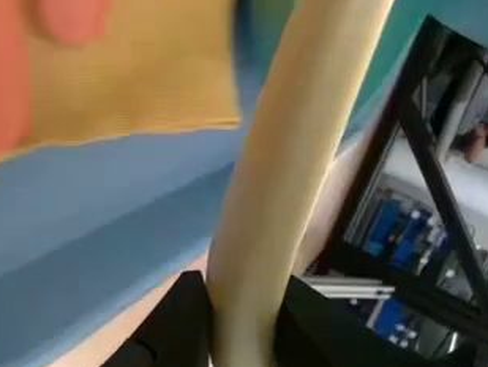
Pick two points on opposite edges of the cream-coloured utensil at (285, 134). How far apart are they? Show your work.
Actual size ≈ 1.4 cm
Opposite edges: (253, 123), (336, 152)
Size in the image = √((336 - 253)² + (152 - 123)²) = 88 px
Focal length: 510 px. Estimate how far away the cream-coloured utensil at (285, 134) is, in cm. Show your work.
Distance from the camera = focal length × actual size / size in the image = 510 × 1.4 / 88 = 8.1 cm
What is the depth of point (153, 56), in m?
0.132
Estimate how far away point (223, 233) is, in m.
0.088
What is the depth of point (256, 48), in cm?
19.8
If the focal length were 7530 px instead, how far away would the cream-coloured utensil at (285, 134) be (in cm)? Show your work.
Distance from the camera = focal length × actual size / size in the image = 7530 × 1.4 / 88 = 119.8 cm
